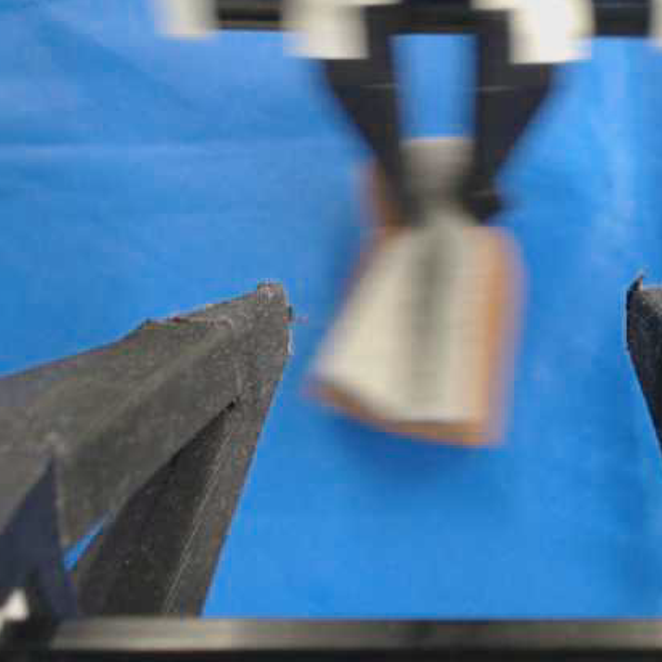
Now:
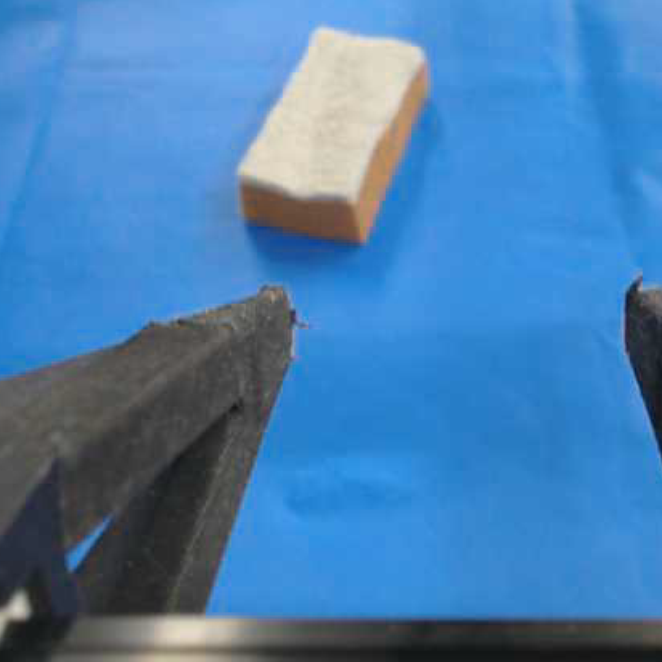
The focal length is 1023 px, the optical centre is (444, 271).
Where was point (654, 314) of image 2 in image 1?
on the gripper
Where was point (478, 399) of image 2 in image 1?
out of view
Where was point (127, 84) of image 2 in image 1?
[0, 171]
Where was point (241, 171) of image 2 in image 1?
hidden
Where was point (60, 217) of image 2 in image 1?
out of view
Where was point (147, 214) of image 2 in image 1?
hidden
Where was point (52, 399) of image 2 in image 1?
on the gripper
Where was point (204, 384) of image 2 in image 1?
on the gripper
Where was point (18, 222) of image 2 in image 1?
out of view
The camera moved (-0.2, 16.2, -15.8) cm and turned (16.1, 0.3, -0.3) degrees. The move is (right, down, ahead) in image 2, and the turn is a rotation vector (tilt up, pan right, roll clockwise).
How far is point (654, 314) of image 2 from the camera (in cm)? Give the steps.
In image 1: it moves with the camera, so can't triangulate
Depth ≈ 14.8 cm
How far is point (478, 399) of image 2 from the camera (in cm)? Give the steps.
In image 1: out of view, so can't triangulate
Depth ≈ 40.2 cm
